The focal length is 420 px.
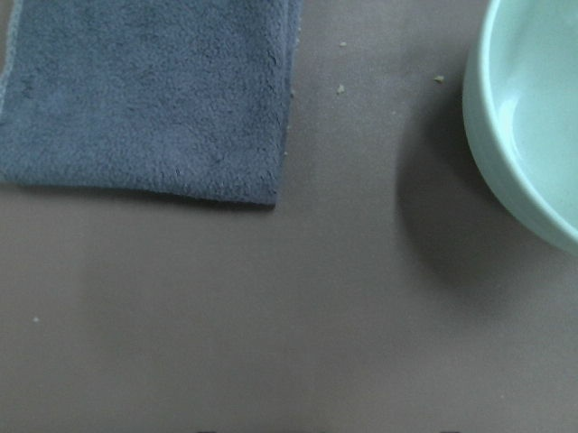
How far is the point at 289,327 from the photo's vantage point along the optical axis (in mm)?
180

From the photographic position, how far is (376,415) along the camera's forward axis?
176 mm

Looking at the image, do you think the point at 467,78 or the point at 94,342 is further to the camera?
the point at 94,342

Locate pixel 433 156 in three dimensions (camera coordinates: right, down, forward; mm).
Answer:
(65, -27, 190)

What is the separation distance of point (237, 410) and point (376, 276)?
8.2 centimetres

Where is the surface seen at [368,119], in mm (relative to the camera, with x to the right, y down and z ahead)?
(36, -44, 191)

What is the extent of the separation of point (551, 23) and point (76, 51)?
0.20m

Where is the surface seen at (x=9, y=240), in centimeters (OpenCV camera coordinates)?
(-12.2, 1.1, 18.1)

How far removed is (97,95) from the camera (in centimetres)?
17.8

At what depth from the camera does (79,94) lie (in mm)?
178

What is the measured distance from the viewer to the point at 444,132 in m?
0.19

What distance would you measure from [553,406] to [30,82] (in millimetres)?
263

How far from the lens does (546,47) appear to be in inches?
7.21

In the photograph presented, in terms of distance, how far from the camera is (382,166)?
18.9 centimetres

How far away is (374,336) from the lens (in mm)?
180

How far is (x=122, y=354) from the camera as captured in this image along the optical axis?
17.6cm

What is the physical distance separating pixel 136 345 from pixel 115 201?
0.207 ft

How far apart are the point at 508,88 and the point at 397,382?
13.6 centimetres

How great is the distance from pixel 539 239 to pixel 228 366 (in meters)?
0.15

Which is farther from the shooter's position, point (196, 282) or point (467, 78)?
point (196, 282)
